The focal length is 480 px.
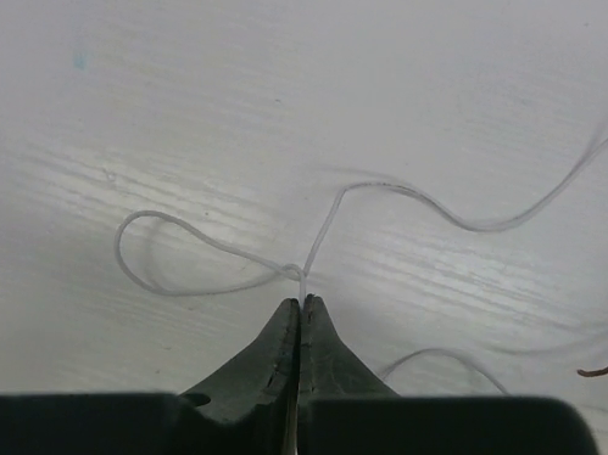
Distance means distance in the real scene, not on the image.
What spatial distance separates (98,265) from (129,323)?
0.079ft

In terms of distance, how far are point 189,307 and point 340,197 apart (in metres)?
0.070

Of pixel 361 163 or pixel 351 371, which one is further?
pixel 361 163

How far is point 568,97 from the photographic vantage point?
0.188 meters

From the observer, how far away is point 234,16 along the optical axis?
187 millimetres

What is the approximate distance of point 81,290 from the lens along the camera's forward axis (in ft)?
0.585

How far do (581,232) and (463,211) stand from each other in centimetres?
4.8

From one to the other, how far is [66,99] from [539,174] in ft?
0.599

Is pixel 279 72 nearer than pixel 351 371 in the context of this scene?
No

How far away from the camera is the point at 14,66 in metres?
0.184

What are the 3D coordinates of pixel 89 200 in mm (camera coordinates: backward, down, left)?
(-181, -10, 79)

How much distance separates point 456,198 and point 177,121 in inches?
4.33

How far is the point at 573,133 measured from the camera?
0.187 meters

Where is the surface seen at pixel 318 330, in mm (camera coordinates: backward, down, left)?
(-111, 24, -3)

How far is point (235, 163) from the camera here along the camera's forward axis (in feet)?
0.600

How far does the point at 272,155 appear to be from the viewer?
183mm

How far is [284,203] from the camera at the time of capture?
0.598 feet

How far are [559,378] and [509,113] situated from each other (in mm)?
105

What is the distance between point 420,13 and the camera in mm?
189

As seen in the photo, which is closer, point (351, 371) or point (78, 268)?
point (351, 371)

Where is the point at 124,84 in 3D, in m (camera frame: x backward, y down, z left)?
(-0.184, -0.054, 0.067)
